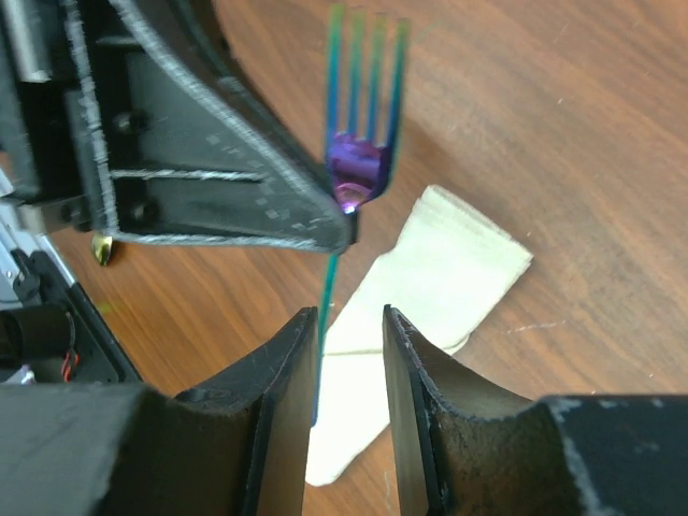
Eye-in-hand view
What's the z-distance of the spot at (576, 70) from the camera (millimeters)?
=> 288 millimetres.
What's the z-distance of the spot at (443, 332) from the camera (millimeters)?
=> 307 millimetres.
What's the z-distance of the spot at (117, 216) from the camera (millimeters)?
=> 139 millimetres.
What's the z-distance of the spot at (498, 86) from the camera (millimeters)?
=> 308 millimetres.
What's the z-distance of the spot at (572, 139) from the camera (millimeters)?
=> 291 millimetres.
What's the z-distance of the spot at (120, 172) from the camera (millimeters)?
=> 134 millimetres.
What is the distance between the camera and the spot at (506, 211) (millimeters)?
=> 309 millimetres.
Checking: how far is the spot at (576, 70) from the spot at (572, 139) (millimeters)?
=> 47 millimetres.
